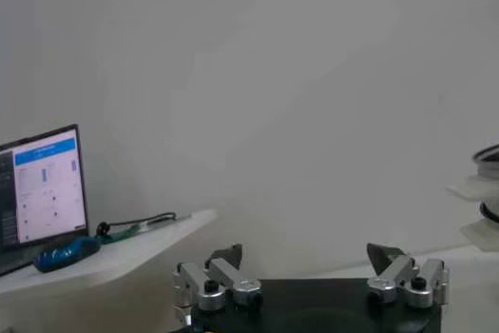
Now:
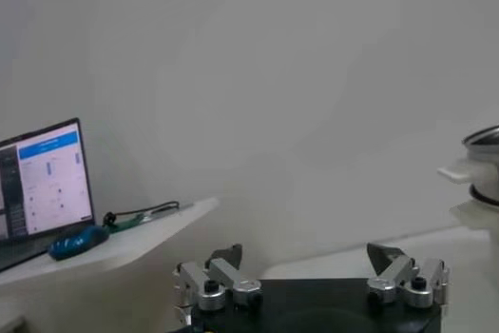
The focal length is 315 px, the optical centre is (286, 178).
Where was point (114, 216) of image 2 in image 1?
[108, 226]
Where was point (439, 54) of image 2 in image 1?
[445, 69]
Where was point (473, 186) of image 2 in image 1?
[484, 205]
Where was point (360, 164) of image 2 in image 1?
[363, 178]
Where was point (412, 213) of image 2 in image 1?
[417, 230]
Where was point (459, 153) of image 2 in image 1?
[469, 171]
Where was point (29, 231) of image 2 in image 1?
[21, 240]
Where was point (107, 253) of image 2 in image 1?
[98, 265]
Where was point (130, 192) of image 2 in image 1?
[127, 201]
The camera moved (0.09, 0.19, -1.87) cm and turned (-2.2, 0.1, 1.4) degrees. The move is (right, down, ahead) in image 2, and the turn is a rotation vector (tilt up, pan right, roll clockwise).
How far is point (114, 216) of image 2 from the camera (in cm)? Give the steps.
In image 1: (108, 226)
Lens distortion: small
Corrected for the turn = (108, 226) rotated by (2.2, -0.1, -1.4) degrees = (109, 218)
Shift in x = 109 - 114 = -5 px, too small to triangulate
Estimated depth ≈ 59.5 cm
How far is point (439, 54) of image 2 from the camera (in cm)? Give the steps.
In image 1: (445, 69)
Lens distortion: small
Corrected for the turn = (445, 69) rotated by (2.2, -0.1, -1.4) degrees = (444, 51)
Shift in x = 444 - 439 = 5 px, too small to triangulate
Estimated depth ≈ 66.2 cm
